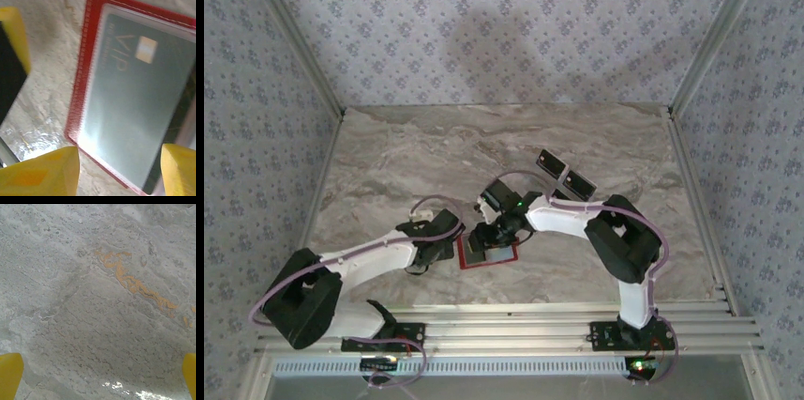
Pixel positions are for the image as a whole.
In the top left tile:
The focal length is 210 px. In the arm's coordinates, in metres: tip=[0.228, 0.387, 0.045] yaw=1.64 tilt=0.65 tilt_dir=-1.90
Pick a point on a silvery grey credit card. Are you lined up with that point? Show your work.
Silvery grey credit card: at (138, 101)
Spot straight below the gripper: (151, 129)
Error right in the image: about -0.007 m
Error up in the image: about 0.015 m
Image right, in the arm's axes = (cos(yaw), sin(yaw)) = (cos(1.64), sin(1.64)) = (-0.069, 0.998)
Image up, in the arm's axes = (-sin(yaw), cos(yaw)) = (-0.998, -0.069)
Move = error right * image right + error up * image up = -0.007 * (-0.069, 0.998) + 0.015 * (-0.998, -0.069) = (-0.014, -0.008) m
Goal = tip + move = (0.228, 0.387) + (-0.014, -0.008) = (0.214, 0.379) m
Distance to move = sqrt((-0.014)^2 + (-0.008)^2) = 0.016 m
Lined up (within 0.02 m)? 0.016 < 0.02, so yes
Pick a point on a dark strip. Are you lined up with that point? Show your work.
Dark strip: at (191, 89)
Spot straight below the gripper: (151, 129)
Error right in the image: about 0.022 m
Error up in the image: about 0.027 m
Image right, in the arm's axes = (cos(yaw), sin(yaw)) = (cos(1.64), sin(1.64)) = (-0.069, 0.998)
Image up, in the arm's axes = (-sin(yaw), cos(yaw)) = (-0.998, -0.069)
Move = error right * image right + error up * image up = 0.022 * (-0.069, 0.998) + 0.027 * (-0.998, -0.069) = (-0.028, 0.020) m
Goal = tip + move = (0.228, 0.387) + (-0.028, 0.020) = (0.200, 0.407) m
Distance to move = sqrt((-0.028)^2 + 0.020^2) = 0.034 m
Lined up (within 0.02 m)? 0.034 >= 0.02, so no
